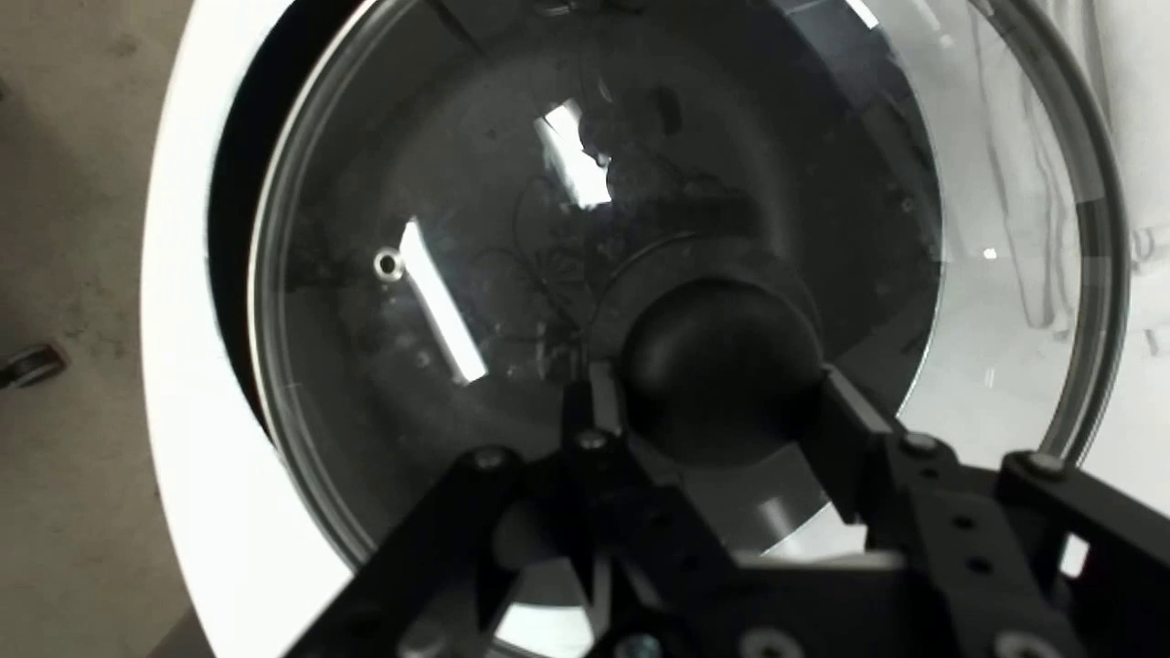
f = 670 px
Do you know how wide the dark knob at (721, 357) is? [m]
about 0.042 metres

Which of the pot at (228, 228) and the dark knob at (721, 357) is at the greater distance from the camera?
the pot

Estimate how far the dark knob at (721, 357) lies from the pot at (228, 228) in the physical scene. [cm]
about 15.0 centimetres

